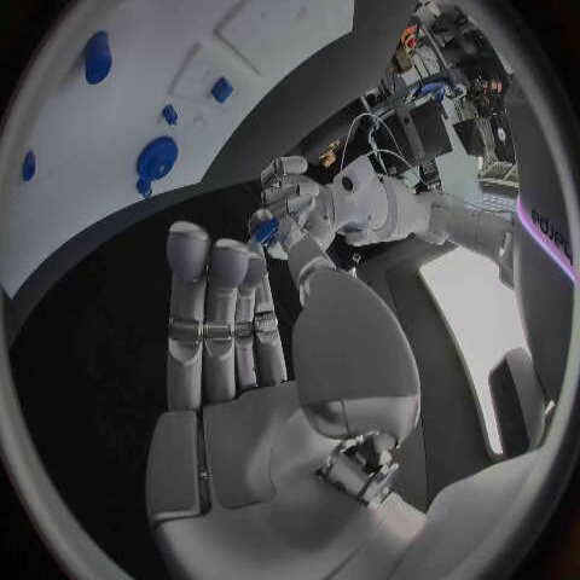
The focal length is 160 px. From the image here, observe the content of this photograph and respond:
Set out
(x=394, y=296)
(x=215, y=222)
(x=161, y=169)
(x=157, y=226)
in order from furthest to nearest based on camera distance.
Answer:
1. (x=394, y=296)
2. (x=215, y=222)
3. (x=157, y=226)
4. (x=161, y=169)

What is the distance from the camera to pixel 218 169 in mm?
340

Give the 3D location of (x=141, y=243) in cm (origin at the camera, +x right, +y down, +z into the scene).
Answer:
(-59.0, -15.5, 50.7)

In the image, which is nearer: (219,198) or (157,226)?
(157,226)

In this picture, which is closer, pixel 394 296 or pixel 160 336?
pixel 160 336

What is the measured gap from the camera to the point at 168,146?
0.143 m

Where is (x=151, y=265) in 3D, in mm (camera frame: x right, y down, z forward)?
(-548, -83, 534)

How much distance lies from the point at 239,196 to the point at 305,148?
692 mm

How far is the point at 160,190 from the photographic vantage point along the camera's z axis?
0.216m

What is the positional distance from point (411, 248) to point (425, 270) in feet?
2.422

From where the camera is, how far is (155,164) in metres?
0.142

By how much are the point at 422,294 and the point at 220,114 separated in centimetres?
260.0

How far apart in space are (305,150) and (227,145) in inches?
50.57

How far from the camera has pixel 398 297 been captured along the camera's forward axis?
2065mm

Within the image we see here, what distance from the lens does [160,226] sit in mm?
594

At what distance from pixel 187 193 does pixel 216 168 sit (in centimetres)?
8.5

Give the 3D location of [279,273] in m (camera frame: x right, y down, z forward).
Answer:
(-0.047, -0.112, 1.354)

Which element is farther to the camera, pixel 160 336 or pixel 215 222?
pixel 215 222

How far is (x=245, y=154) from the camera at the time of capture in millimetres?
377

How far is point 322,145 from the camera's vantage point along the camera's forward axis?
1.244 m

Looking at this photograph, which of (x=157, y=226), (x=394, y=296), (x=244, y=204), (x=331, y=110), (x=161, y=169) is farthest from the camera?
(x=394, y=296)

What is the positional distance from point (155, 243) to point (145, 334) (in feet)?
1.030

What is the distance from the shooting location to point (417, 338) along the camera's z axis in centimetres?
152.6
